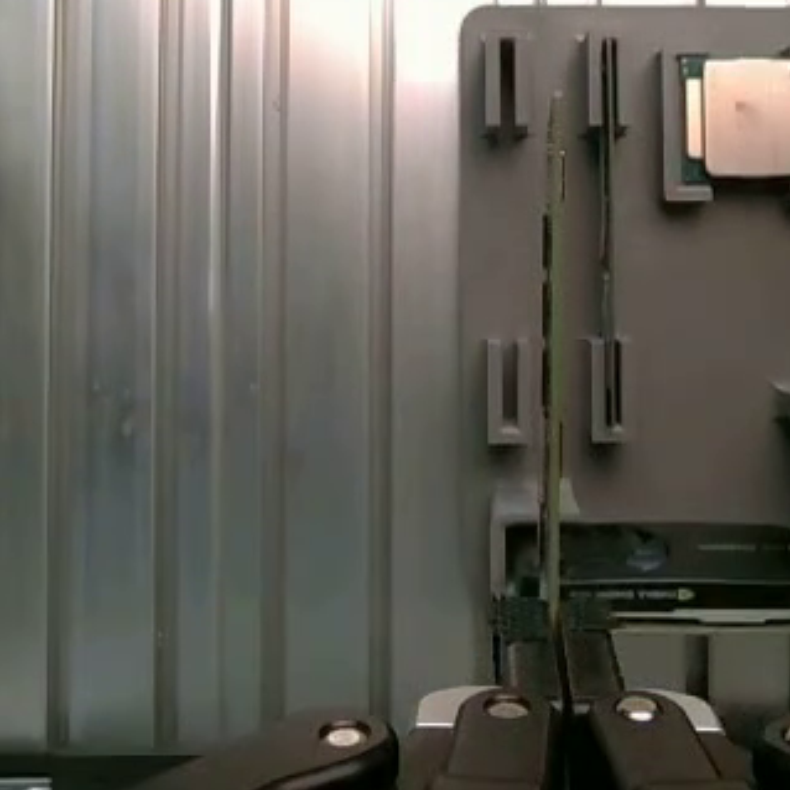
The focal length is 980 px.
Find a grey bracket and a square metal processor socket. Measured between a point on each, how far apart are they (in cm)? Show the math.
Grey bracket: pixel (511, 92), depth: about 34.8 cm
Square metal processor socket: pixel (759, 102), depth: about 35.1 cm
Gap in the image plane: about 8.9 cm
Depth gap = 35.1 - 34.8 = 0.3 cm
Straight-line distance = sqrt(gap in the image plane^2 + depth gap^2) = sqrt(8.9^2 + 0.3^2) = 8.9 cm
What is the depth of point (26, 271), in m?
0.36
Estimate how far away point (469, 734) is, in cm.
10.1
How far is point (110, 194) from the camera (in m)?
0.36
